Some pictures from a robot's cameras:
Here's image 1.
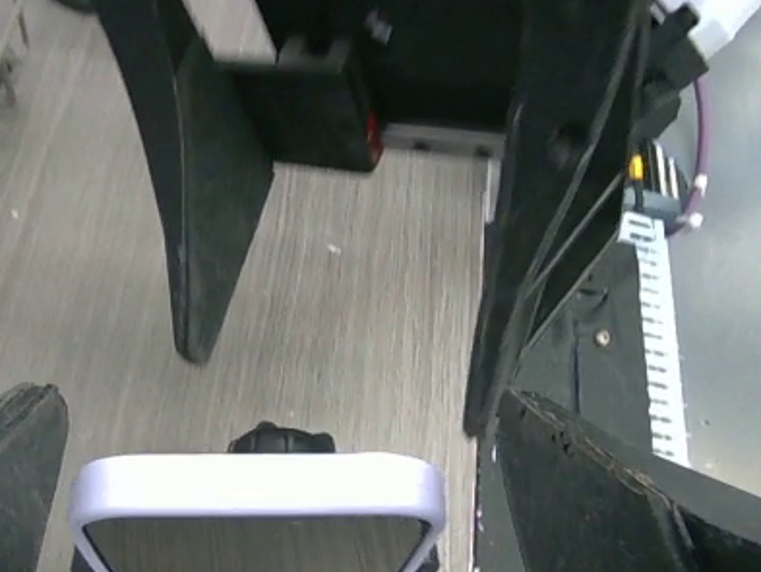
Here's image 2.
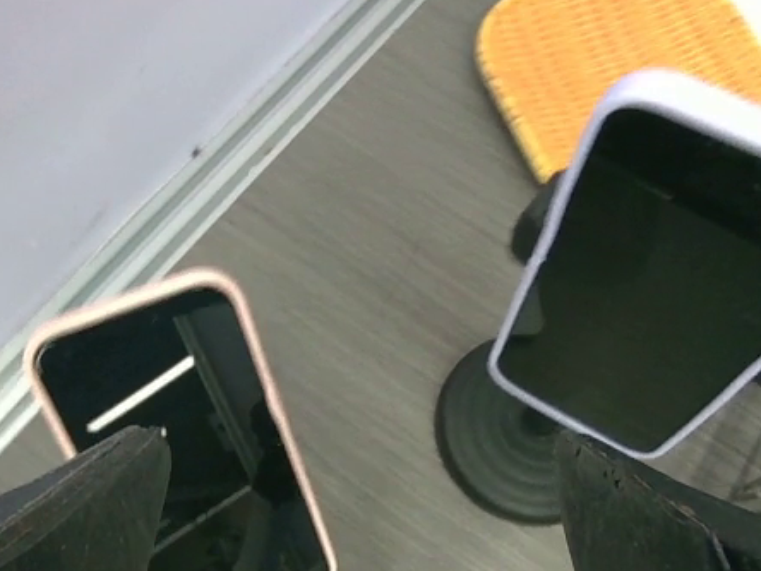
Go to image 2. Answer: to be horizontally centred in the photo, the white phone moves left.
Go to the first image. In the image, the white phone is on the left.
